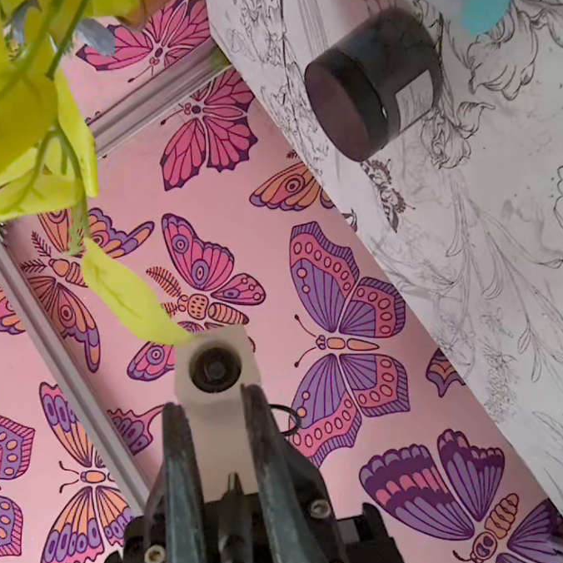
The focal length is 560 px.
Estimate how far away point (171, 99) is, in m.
0.780
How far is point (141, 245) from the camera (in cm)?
77.7
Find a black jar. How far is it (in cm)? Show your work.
Position in the image: (374, 80)
Endpoints: (343, 38), (409, 125)
Apparent span = sqrt((409 - 343)^2 + (125 - 38)^2) = 109 px
True span ≈ 6.5 cm
Depth = focal length * true span / apparent span = 560 * 6.5 / 109 = 33.4 cm
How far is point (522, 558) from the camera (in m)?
0.691
